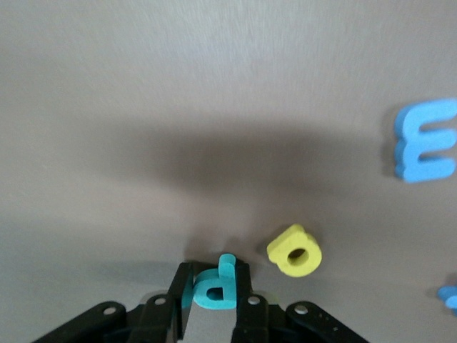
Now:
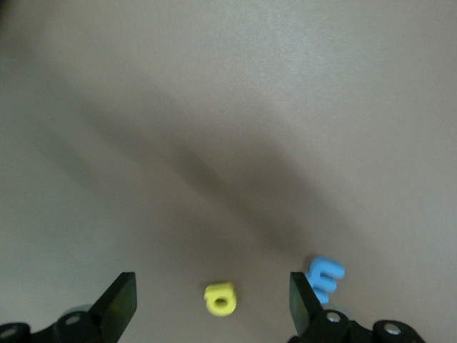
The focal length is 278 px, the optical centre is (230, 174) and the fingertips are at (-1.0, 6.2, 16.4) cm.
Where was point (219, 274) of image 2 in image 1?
[273, 220]
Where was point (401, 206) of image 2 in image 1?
out of view
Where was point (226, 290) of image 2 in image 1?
[295, 236]
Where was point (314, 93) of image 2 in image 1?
out of view
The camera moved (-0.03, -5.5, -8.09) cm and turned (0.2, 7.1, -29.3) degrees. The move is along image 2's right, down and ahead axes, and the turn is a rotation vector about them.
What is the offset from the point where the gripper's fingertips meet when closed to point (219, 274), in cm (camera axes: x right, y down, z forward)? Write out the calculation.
In image 1: (273, 220)
Lens distortion: small
Without the rotation = (273, 220) rotated by (-0.2, -7.1, 29.3) degrees = (212, 227)
Parallax in y = 227 - 274 = -47 px
Pixels from centre = 227 - 174 = 53 px
Depth = (focal length * move down - pixels from centre * move ahead) / parallax = (278 * (-5.5) - 53 * (-8.09)) / (-47) = (-1529 - (-428.77)) / (-47) = -1100.23 / (-47) = 23.4 cm
Right of the camera = (x - centre x) * depth / focal length = (219 - 230) * 23.4 / 278 = -0.9 cm
Down from the camera = (y - centre y) * depth / focal length = (274 - 174) * 23.4 / 278 = 8.4 cm
Offset = (right, down, depth) - fingertips = (-0.9, 8.4, 23.4) - (-1.0, 6.2, 16.4) = (0.1, 2.2, 7.0) cm
Would closing now pinch that exact spot? no
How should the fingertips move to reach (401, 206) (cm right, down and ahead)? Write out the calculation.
In image 1: out of view, so can't triangulate
Estimated depth: about 20.0 cm
Right of the camera: about 12.5 cm
Down from the camera: about 2.3 cm
Offset = (right, down, depth) - fingertips = (12.5, 2.3, 20.0) - (-1.0, 6.2, 16.4) = (13.5, -3.9, 3.6) cm
Would closing now pinch that exact spot? no
